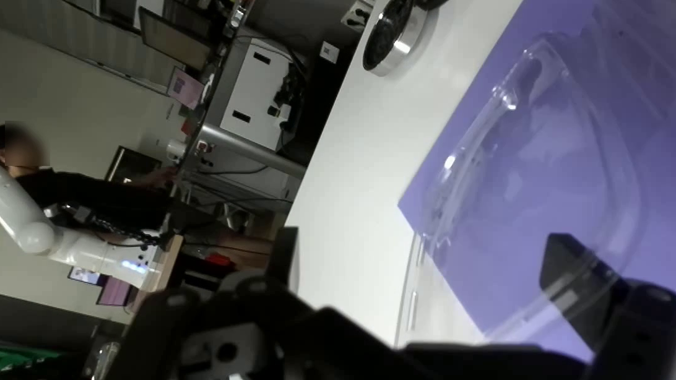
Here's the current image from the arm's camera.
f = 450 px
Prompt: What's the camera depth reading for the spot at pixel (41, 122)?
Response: about 12 feet

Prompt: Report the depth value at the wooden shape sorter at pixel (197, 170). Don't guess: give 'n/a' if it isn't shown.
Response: n/a

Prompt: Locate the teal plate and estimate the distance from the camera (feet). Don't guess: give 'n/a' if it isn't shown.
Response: n/a

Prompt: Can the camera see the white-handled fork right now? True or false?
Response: false

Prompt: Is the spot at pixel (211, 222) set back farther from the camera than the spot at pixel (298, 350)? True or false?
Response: true

